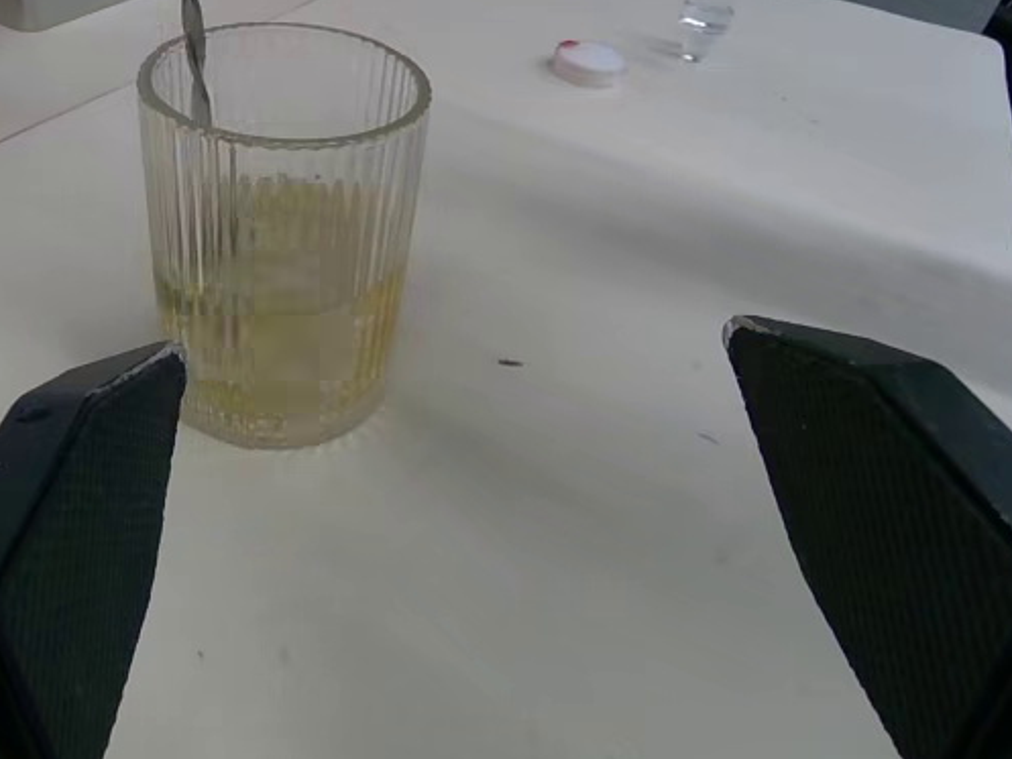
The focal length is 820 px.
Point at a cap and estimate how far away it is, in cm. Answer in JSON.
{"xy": [589, 62], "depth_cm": 43.9}
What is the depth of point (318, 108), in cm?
22.0
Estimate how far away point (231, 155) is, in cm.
16.8
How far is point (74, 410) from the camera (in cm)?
7.4
